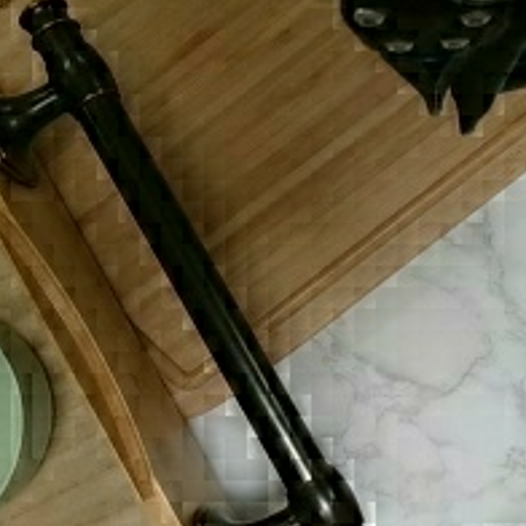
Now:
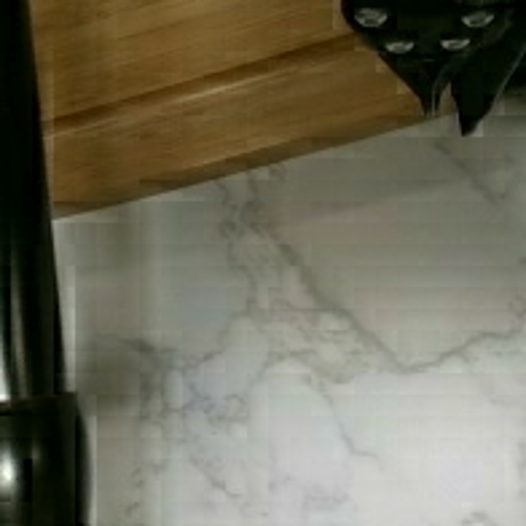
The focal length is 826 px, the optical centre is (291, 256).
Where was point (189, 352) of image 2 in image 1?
[335, 432]
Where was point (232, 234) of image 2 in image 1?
[330, 363]
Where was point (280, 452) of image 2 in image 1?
[403, 462]
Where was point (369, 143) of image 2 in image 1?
[379, 289]
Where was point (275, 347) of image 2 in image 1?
[377, 410]
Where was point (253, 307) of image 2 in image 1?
[358, 395]
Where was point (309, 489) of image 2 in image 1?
[426, 474]
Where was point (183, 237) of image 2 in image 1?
[306, 375]
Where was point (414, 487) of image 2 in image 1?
[476, 449]
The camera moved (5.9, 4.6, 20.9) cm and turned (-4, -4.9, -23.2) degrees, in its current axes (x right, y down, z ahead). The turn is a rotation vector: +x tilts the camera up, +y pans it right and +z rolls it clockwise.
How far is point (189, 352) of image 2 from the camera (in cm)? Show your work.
Same point in image 1: (335, 432)
Lens distortion: small
Without the rotation = (335, 432) rotated by (4, 4.9, 23.2) degrees = (342, 392)
Parallax in x = 342 - 189 = 153 px
Pixels from centre = 342 - 291 = 51 px
Depth = (focal length * move right - pixels from centre * move ahead) / parallax = (826 * 5.9 - 51 * 20.9) / 153 = (4873.4 - 1065.9) / 153 = 3807.5 / 153 = 24.9 cm
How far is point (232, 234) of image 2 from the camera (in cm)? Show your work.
Same point in image 1: (330, 363)
Lens distortion: small
Without the rotation = (330, 363) rotated by (4, 4.9, 23.2) degrees = (365, 328)
Parallax in x = 365 - 232 = 133 px
Pixels from centre = 365 - 291 = 74 px
Depth = (focal length * move right - pixels from centre * move ahead) / parallax = (826 * 5.9 - 74 * 20.9) / 133 = (4873.4 - 1546.6) / 133 = 3326.8 / 133 = 25.0 cm
